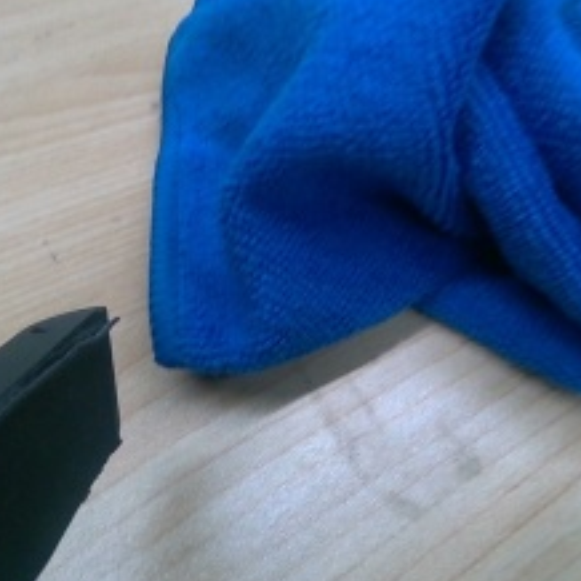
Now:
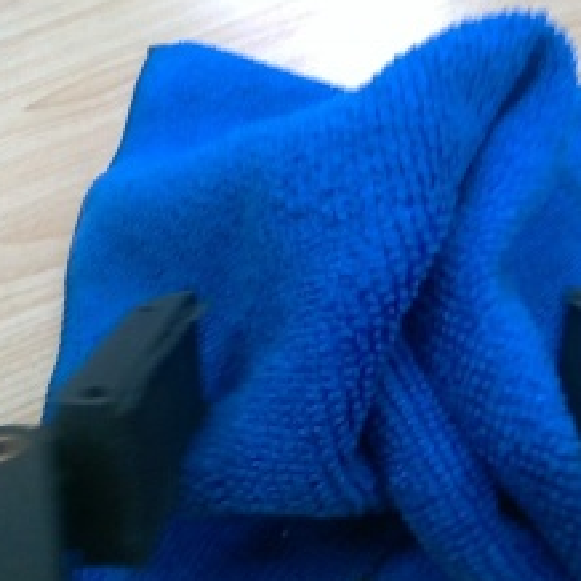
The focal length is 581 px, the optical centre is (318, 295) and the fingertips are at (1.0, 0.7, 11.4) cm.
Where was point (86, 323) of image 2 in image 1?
[185, 119]
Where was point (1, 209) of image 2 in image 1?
[89, 49]
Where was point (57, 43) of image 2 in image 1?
out of view
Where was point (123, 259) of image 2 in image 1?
[221, 58]
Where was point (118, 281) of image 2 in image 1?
[216, 77]
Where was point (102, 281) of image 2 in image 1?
[201, 80]
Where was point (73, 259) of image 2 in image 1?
[170, 72]
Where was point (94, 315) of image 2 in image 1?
[192, 112]
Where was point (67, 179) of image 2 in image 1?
[148, 30]
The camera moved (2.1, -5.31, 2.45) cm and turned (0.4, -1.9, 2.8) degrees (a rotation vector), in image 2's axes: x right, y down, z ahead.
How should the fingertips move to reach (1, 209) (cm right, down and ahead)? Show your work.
Match in image 1: (89, 49)
Lens distortion: small
Without the rotation = (89, 49) rotated by (-0.4, 1.9, -2.8) degrees = (100, 68)
Parallax in y = 68 - 209 = -141 px
Pixels from centre = 68 - 295 = -227 px
Depth = (focal length * move down - pixels from centre * move ahead) / parallax = (581 * (-5.31) - (-227) * 2.45) / (-141) = (-3085.11 - (-556.15)) / (-141) = -2528.96 / (-141) = 17.9 cm
Right of the camera = (x - centre x) * depth / focal length = (1 - 318) * 17.9 / 581 = -9.8 cm
Down from the camera = (y - centre y) * depth / focal length = (209 - 295) * 17.9 / 581 = -2.6 cm
From the fingertips = (right, down, depth) - fingertips = (-9.8, -2.6, 17.9) - (1.0, 0.7, 11.4) = (-10.8, -3.3, 6.5) cm
Between the fingers? no
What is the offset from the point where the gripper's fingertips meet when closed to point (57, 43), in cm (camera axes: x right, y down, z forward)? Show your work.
Match in image 1: out of view, so can't triangulate
Estimated depth ~ 22.1 cm
Right of the camera = (x - centre x) * depth / focal length = (57 - 318) * 22.1 / 581 = -9.9 cm
Down from the camera = (y - centre y) * depth / focal length = (43 - 295) * 22.1 / 581 = -9.6 cm
From the fingertips = (right, down, depth) - fingertips = (-9.9, -9.6, 22.1) - (1.0, 0.7, 11.4) = (-10.9, -10.3, 10.7) cm
Between the fingers? no
